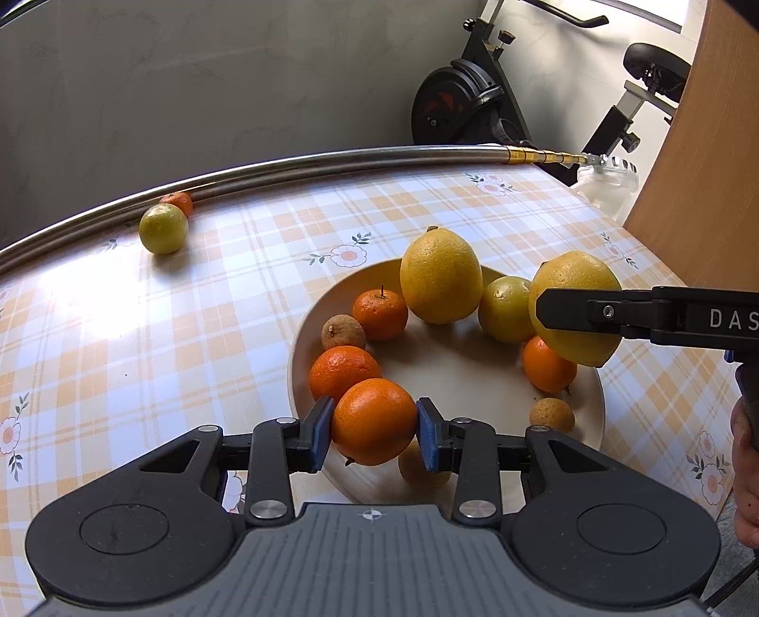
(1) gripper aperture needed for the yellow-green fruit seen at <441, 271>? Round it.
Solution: 6 centimeters.
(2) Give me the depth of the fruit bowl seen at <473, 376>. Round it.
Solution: 22 centimeters.
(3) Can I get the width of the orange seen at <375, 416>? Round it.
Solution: 3 centimeters.
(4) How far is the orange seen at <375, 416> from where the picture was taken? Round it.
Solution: 12 centimeters.
